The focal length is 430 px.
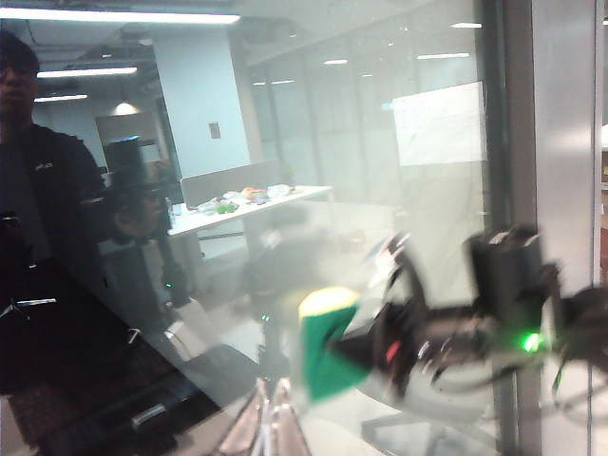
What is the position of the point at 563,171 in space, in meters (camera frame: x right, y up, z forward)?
(0.408, 0.093, 0.704)

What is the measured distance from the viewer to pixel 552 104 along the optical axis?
659mm

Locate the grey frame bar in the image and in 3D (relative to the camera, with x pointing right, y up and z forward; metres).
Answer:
(560, 190), at (0.407, 0.063, 0.709)

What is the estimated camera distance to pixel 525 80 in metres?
0.637

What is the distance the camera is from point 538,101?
0.639m

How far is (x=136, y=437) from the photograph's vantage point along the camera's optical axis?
1029 millimetres

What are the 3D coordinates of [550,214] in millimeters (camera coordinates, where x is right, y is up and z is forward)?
(386, 24, 702)

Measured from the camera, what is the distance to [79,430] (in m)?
1.079

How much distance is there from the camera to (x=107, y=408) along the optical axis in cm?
115.1

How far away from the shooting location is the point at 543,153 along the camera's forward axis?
667mm

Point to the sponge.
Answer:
(323,343)

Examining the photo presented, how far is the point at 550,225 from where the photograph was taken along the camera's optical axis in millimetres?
707

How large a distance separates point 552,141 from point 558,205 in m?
0.109
